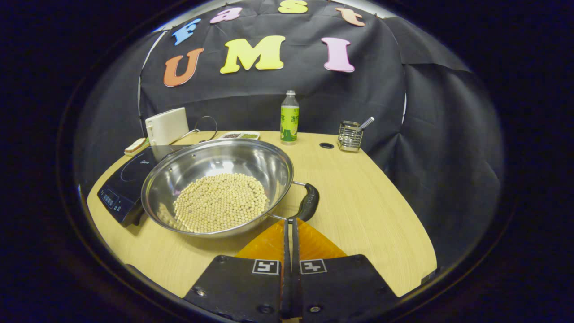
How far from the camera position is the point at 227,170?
31.9cm

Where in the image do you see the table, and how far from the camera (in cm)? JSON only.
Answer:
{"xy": [358, 202], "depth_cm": 25.8}

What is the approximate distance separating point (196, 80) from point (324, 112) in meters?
0.783

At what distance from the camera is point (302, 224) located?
0.128 m

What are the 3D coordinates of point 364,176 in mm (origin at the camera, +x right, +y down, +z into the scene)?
(204, 33, 345)

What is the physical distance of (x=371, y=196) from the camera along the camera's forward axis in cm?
27.0

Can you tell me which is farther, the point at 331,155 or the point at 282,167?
the point at 331,155

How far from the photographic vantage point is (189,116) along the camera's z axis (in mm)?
694

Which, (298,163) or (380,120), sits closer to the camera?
(298,163)

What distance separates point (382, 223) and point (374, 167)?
234 millimetres

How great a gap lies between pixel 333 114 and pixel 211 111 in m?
0.686

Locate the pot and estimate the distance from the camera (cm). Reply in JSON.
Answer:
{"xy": [220, 186], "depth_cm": 27.4}

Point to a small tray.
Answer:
[240,135]

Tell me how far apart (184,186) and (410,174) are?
3.337 feet

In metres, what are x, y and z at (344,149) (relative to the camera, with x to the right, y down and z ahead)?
(0.203, -0.062, 0.483)

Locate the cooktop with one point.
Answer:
(123, 186)

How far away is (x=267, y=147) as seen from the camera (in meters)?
0.308

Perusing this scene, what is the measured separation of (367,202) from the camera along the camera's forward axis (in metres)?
0.253

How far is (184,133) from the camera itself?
597 mm

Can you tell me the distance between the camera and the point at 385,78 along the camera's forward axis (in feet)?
1.790

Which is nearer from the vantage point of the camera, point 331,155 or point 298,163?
point 298,163
